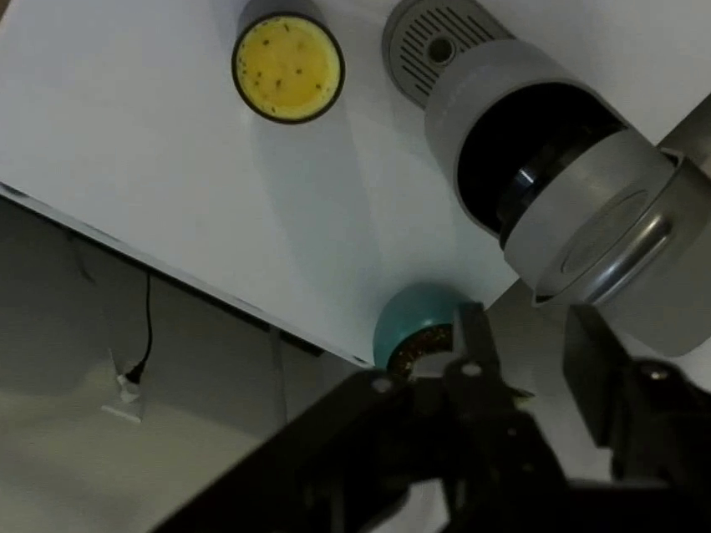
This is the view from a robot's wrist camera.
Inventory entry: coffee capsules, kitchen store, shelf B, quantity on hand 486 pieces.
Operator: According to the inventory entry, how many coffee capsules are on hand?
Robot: The entry lists 486 pieces on hand.
Operator: Which is nearest the camera out of the surface at (339, 115) and the surface at (209, 359)?
Robot: the surface at (339, 115)
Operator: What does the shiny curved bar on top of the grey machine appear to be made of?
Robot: It looks like it is made of metal, or has a metallic finish.
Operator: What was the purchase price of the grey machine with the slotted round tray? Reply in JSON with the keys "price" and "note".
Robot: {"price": null, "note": "The photo can't show what the machine cost."}
Operator: Would you say the handle at (632, 258) is behind the surface at (204, 410), depth-wise, from the camera's view?
Robot: no
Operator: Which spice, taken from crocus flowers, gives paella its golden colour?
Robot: Saffron
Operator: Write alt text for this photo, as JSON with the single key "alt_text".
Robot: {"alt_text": "View from above of a white tabletop with a grey machine, a round container with yellow contents and a teal pot, with a dark gripper in the foreground."}
